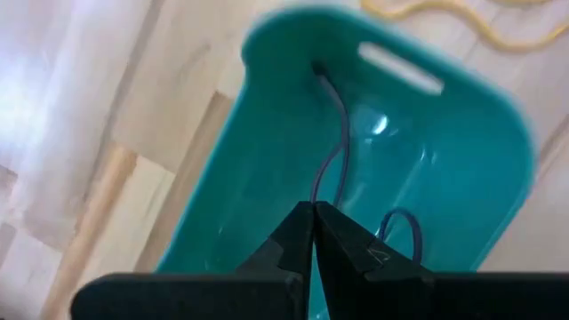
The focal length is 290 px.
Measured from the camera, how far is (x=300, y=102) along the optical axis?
143 mm

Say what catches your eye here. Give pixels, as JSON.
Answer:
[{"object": "thin grey rubber band", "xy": [344, 147]}]

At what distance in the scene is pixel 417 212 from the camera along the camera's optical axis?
14.2 cm

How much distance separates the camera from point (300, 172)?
153mm

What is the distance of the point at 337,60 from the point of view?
0.399 feet

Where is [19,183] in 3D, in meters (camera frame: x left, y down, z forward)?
(0.164, 0.013, 0.175)

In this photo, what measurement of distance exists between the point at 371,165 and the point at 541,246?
103 millimetres

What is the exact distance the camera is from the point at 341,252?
2.72 inches

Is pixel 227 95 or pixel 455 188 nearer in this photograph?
pixel 455 188

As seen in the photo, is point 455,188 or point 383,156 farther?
point 383,156

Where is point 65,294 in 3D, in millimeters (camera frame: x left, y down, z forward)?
(145, 86, 186)

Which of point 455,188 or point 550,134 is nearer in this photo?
point 455,188

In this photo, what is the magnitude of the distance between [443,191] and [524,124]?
48mm

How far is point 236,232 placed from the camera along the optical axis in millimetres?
162

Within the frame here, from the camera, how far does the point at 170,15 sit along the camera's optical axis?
0.149 metres

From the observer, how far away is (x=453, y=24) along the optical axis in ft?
0.453

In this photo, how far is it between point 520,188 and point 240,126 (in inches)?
4.11

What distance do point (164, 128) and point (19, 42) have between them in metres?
0.093
